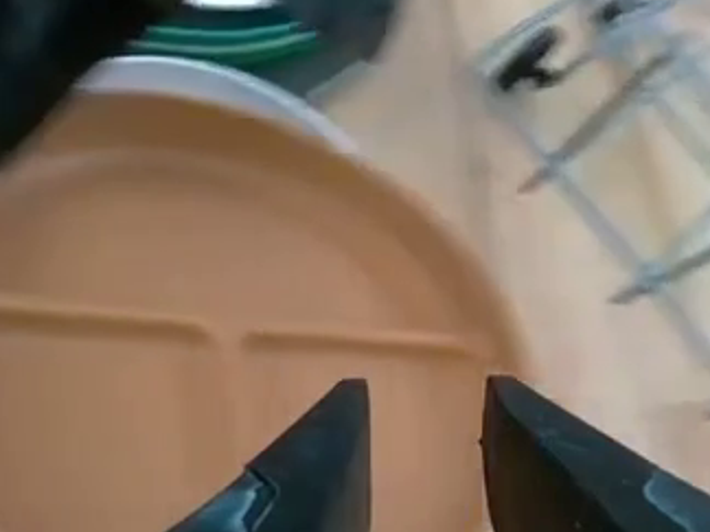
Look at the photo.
For pixel (498, 147) versus pixel (264, 75), closer to the camera is pixel (264, 75).
Pixel (610, 309) sits 376 mm from the camera.
From the lens, pixel (665, 331) is about 379 mm away.
The range from the camera to pixel (682, 213) is 410 mm.
Seen from the camera, pixel (522, 519) lies at a depth of 86 mm.
The distance between the camera and pixel (625, 305) comes out to 379 mm.
